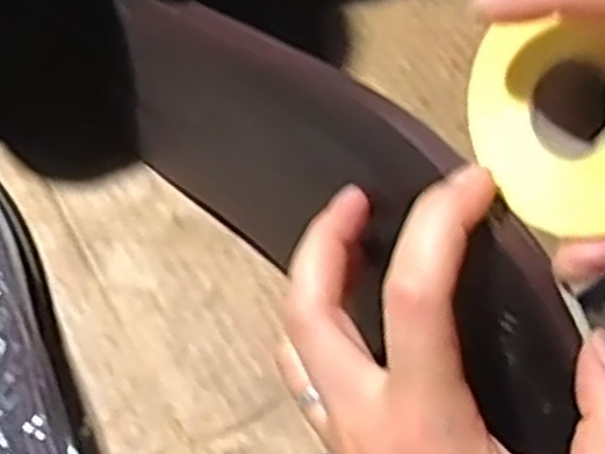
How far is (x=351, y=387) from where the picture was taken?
0.258m

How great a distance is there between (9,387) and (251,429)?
9.9 cm

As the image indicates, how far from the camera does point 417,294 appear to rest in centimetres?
23.2

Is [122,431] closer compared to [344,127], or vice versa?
[344,127]

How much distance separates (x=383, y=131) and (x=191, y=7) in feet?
0.398

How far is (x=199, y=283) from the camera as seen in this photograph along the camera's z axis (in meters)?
0.399

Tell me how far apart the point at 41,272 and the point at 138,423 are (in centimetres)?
8.4

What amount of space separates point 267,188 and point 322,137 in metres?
0.046

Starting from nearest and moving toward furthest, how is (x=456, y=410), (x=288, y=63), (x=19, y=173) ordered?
(x=456, y=410) < (x=288, y=63) < (x=19, y=173)

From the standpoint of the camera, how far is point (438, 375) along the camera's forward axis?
9.35 inches

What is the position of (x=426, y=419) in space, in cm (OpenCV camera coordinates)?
(3.4, 5.2, 23.8)

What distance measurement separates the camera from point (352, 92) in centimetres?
29.2

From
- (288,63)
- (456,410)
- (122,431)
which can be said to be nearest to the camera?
(456,410)

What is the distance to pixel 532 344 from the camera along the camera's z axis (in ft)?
0.858

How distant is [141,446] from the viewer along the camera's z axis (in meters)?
0.372

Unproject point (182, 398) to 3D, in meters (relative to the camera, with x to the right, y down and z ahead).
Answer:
(-0.051, 0.073, 0.379)

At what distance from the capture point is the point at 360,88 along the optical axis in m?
0.294

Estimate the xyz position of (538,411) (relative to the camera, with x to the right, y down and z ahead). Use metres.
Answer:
(0.073, 0.057, 0.273)

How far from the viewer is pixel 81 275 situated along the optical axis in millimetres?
404

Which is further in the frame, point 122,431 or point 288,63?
point 122,431

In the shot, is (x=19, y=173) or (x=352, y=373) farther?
(x=19, y=173)

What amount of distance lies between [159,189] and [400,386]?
210 millimetres

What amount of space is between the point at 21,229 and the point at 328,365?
20.0 cm
